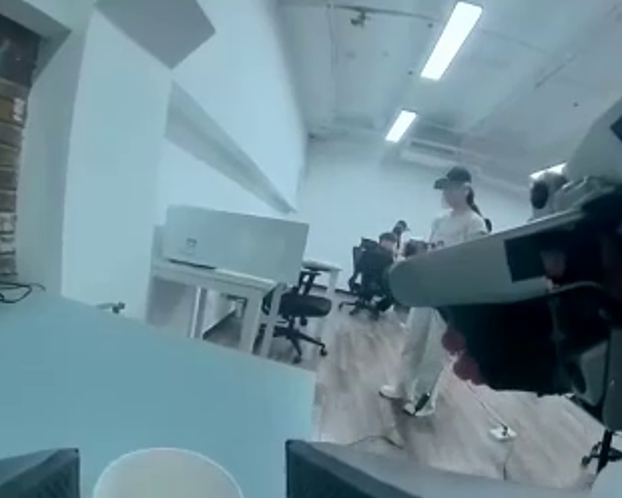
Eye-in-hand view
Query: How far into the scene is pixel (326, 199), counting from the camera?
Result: 5.873m
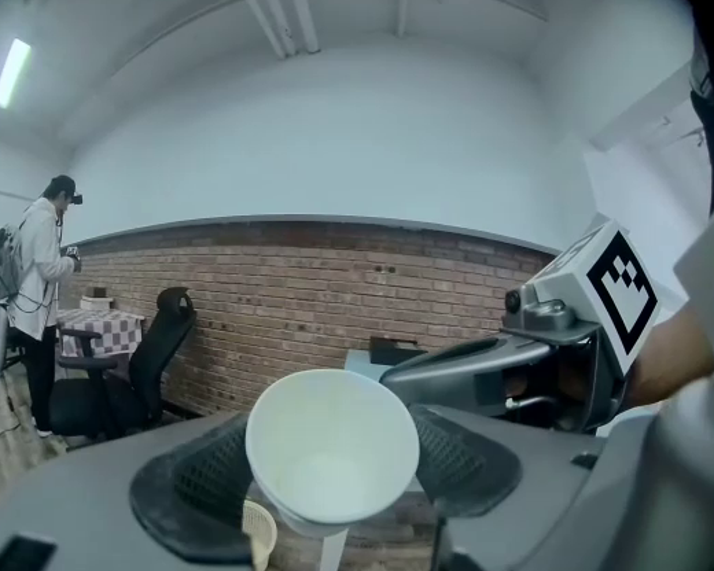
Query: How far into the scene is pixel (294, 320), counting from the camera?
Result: 1.078m
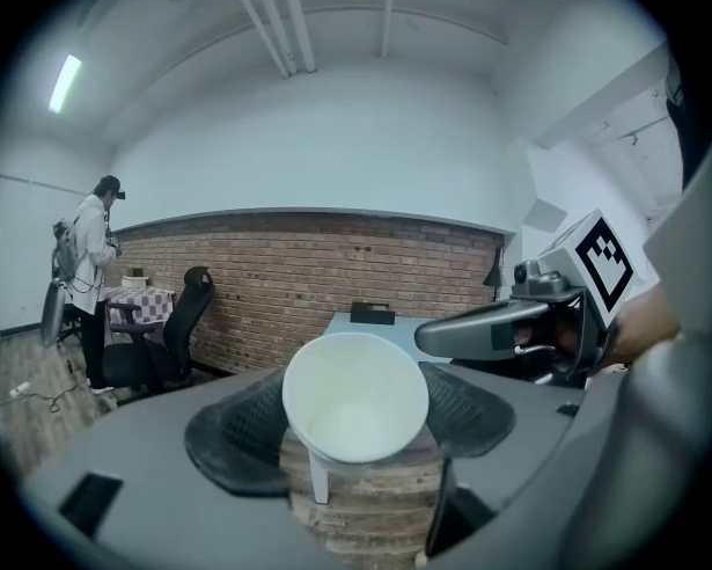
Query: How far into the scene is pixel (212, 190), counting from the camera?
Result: 0.997m
